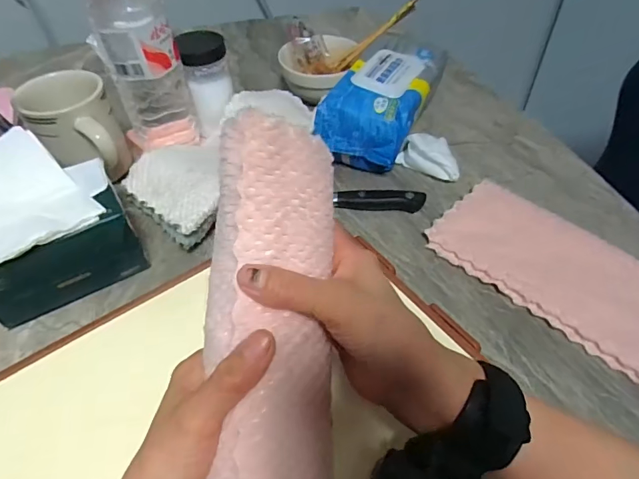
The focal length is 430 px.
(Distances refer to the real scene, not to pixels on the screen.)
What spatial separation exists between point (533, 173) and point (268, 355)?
15.74 inches

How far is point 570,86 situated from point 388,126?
0.92 meters

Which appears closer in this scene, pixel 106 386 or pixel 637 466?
pixel 637 466

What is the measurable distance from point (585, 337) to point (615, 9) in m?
0.95

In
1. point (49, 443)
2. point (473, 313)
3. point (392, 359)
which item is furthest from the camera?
point (473, 313)

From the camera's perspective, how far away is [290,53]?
57.8cm

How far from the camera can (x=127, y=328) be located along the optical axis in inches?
14.08

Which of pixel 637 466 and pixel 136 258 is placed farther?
pixel 136 258

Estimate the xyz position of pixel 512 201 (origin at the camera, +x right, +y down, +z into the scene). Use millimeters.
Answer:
(198, -39, 429)

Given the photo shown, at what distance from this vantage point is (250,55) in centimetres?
71.0

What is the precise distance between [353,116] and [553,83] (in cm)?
97.6

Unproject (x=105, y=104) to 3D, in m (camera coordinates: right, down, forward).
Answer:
(-0.217, -0.138, 0.456)

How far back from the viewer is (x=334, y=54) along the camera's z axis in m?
0.57

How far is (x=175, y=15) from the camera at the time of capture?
747 millimetres

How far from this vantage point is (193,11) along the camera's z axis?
755mm

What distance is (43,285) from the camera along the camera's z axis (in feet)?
1.20

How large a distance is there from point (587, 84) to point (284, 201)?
1.10 meters

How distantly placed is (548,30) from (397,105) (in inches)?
36.40

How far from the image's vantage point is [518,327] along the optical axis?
35.5 centimetres

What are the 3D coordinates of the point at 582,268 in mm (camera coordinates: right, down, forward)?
(236, 26, 371)

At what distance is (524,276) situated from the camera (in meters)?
0.38

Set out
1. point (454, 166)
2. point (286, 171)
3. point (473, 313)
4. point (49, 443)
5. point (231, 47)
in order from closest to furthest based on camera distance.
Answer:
point (286, 171) → point (49, 443) → point (473, 313) → point (454, 166) → point (231, 47)
